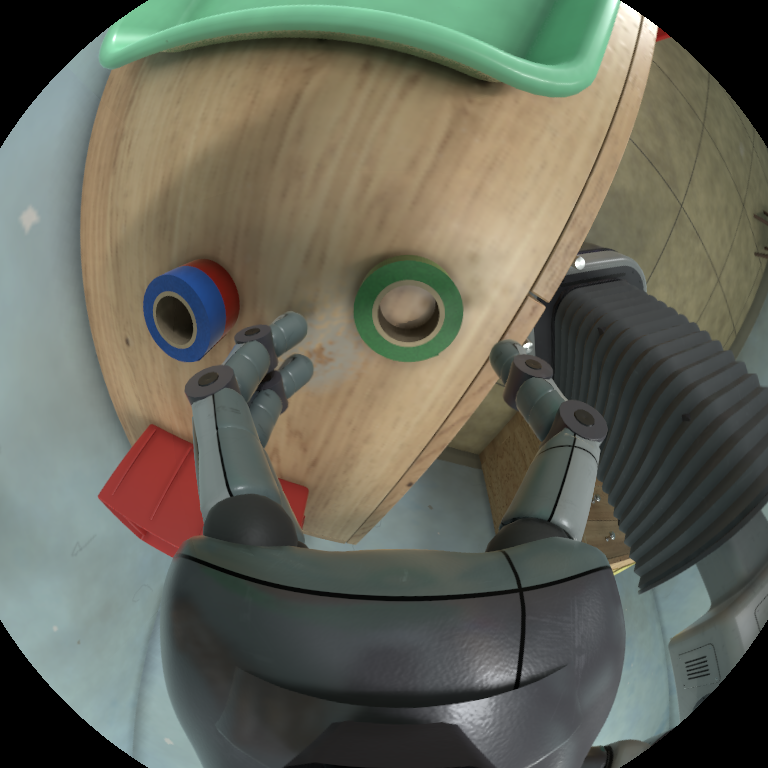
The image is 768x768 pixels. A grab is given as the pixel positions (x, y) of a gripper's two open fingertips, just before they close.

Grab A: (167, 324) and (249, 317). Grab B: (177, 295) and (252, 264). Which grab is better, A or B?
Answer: A

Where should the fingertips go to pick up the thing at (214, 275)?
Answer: [[174, 253], [227, 352]]

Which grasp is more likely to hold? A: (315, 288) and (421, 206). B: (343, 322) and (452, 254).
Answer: B

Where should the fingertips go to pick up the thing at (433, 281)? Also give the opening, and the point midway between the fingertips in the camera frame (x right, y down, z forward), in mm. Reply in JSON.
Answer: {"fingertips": [[341, 312], [476, 301]], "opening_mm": 84, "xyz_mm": [15, -47, 158]}

